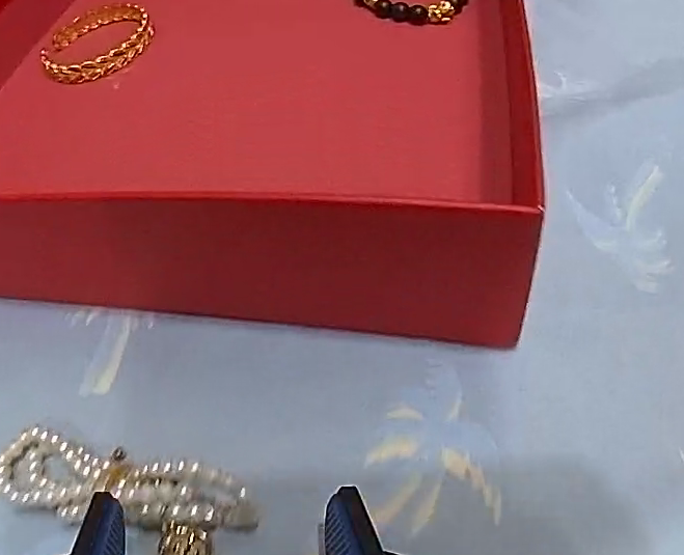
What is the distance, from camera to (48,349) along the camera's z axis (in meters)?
0.17

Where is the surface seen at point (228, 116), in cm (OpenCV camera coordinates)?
(-4.0, -6.0, 23.1)

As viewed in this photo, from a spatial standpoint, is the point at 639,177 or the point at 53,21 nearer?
the point at 639,177

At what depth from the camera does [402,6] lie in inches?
9.95

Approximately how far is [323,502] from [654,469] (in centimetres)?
7.8

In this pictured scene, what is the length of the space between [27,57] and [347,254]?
249 mm

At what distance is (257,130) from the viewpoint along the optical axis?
8.81 inches

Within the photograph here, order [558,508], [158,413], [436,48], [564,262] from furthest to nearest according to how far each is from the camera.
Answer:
[436,48]
[564,262]
[158,413]
[558,508]

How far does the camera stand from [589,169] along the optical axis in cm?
20.3

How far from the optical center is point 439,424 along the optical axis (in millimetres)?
146

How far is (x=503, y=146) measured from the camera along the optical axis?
203mm

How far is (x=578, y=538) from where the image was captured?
122 mm

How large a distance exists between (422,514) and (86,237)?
10.4cm

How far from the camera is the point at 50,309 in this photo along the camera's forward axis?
0.596ft

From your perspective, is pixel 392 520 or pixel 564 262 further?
pixel 564 262

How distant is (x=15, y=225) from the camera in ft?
0.50

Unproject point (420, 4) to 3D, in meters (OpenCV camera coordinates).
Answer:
(0.036, -0.113, 0.250)

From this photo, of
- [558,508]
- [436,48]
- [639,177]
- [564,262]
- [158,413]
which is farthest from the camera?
[436,48]

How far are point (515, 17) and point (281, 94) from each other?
0.09 m

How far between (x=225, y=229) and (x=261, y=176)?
71mm

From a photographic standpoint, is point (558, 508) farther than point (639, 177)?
No

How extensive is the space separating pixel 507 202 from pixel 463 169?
0.063 feet

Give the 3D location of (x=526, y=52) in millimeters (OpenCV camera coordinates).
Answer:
(50, -59, 156)
